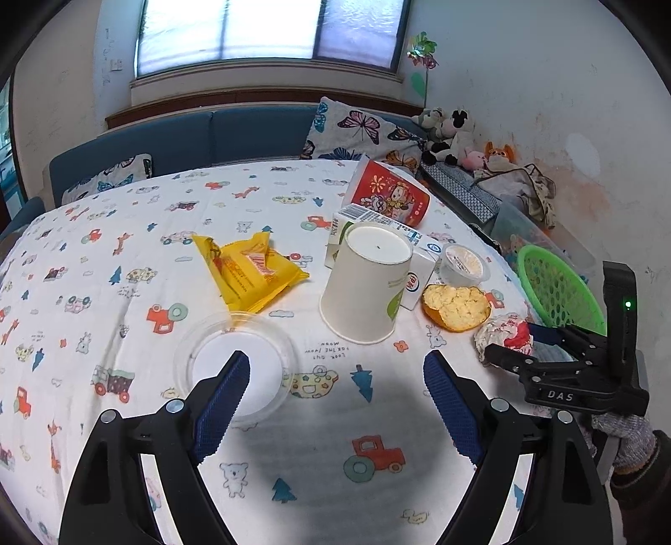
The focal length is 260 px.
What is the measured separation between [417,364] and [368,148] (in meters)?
1.12

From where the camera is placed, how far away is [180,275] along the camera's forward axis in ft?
0.81

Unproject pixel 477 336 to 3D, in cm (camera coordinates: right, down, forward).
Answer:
(14.3, 5.0, 22.7)

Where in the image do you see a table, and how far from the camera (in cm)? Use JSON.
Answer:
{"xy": [125, 268], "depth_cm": 24.0}

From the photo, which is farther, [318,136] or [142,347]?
[318,136]

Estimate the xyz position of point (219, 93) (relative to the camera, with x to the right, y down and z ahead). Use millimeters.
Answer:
(-643, -1067, 1035)

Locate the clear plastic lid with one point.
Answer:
(263, 377)

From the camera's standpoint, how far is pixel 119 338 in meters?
0.18

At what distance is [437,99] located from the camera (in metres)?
1.25

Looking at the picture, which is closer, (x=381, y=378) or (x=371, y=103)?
(x=381, y=378)

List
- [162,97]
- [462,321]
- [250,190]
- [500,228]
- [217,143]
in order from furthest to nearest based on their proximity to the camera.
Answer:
1. [162,97]
2. [217,143]
3. [500,228]
4. [250,190]
5. [462,321]

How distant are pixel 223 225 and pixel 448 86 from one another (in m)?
1.65

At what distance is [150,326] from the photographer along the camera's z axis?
196 mm

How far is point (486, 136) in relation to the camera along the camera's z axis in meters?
1.03

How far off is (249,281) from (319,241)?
0.408ft

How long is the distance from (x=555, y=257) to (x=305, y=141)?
1.11 m

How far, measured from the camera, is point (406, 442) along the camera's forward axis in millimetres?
162

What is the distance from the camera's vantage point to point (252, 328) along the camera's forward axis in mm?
216

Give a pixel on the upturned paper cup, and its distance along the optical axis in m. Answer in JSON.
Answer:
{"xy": [367, 287], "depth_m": 0.183}

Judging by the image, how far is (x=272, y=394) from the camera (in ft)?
0.58
